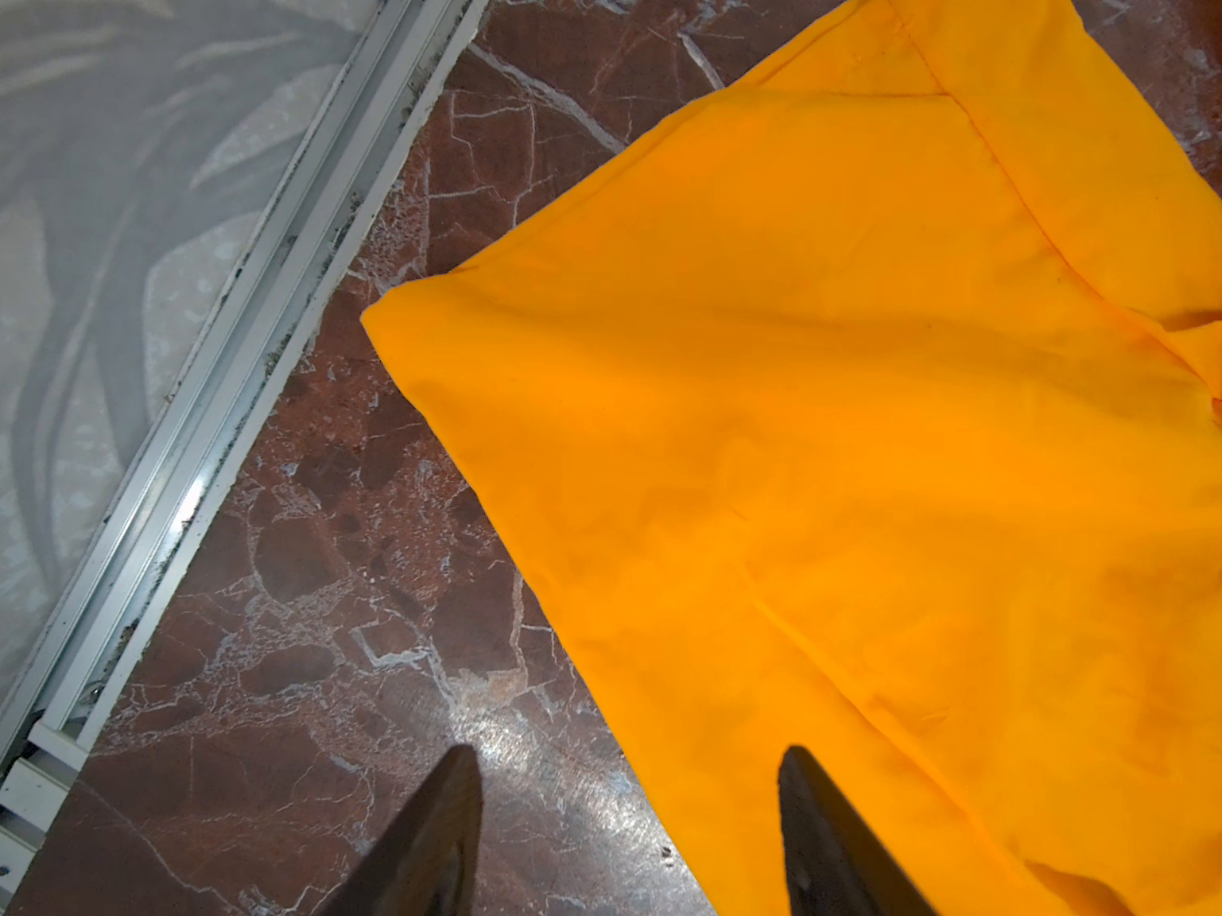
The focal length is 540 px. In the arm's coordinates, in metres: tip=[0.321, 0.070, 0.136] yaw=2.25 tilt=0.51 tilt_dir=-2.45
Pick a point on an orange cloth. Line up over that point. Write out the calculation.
Orange cloth: pixel (927, 455)
Where the gripper would land: (632, 626)
Gap right in the image ≈ 0.114 m
Gap up in the image ≈ 0.063 m
Image right, in the arm's axes = (cos(yaw), sin(yaw)) = (cos(2.25), sin(2.25)) = (-0.628, 0.778)
Image up, in the arm's axes = (-sin(yaw), cos(yaw)) = (-0.778, -0.628)
Move = gap right * image right + gap up * image up = 0.114 * (-0.628, 0.778) + 0.063 * (-0.778, -0.628) = (-0.121, 0.049) m
New position = tip + move = (0.321, 0.070) + (-0.121, 0.049) = (0.200, 0.119) m
Distance to move = sqrt((-0.121)^2 + 0.049^2) = 0.131 m
Lined up before the move (within 0.02 m)? 0.131 >= 0.02, so no
